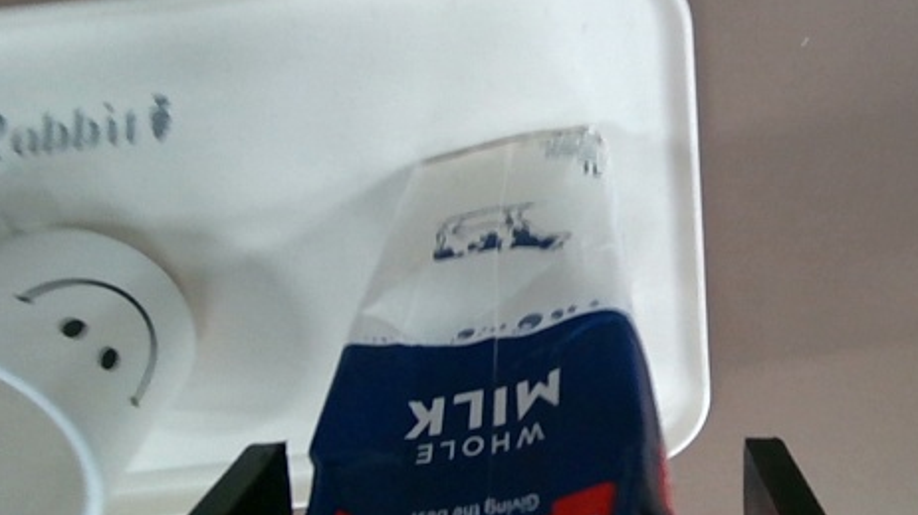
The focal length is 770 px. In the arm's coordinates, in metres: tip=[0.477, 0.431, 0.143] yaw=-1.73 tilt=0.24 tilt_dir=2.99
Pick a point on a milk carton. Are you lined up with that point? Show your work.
Milk carton: at (494, 468)
Spot straight below the gripper: (534, 202)
Error right in the picture ≈ -0.002 m
Error up in the picture ≈ 0.017 m (measured parallel to the ground, though from here the point appears below the landing spot)
Picture right, in the arm's axes = (cos(yaw), sin(yaw)) = (cos(-1.73), sin(-1.73)) = (-0.159, -0.987)
Picture up, in the arm's axes = (-sin(yaw), cos(yaw)) = (0.987, -0.159)
Move = error right × picture right + error up × picture up = -0.002 × (-0.159, -0.987) + 0.017 × (0.987, -0.159) = (0.017, -0.001) m
Goal = tip + move = (0.477, 0.431) + (0.017, -0.001) = (0.494, 0.430) m
Distance to move = √(0.017² + (-0.001)²) = 0.017 m
Lined up (within 0.02 m)? 0.017 < 0.02, so yes
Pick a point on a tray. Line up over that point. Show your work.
Tray: at (326, 74)
Spot straight below the gripper: (534, 202)
Error right in the picture ≈ -0.070 m
Error up in the picture ≈ 0.054 m
Picture right, in the arm's axes = (cos(yaw), sin(yaw)) = (cos(-1.73), sin(-1.73)) = (-0.159, -0.987)
Picture up, in the arm's axes = (-sin(yaw), cos(yaw)) = (0.987, -0.159)
Move = error right × picture right + error up × picture up = -0.070 × (-0.159, -0.987) + 0.054 × (0.987, -0.159) = (0.064, 0.061) m
Goal = tip + move = (0.477, 0.431) + (0.064, 0.061) = (0.541, 0.492) m
Distance to move = √(0.064² + 0.061²) = 0.088 m
Lined up before the move (within 0.02 m)? 0.088 ≥ 0.02, so no
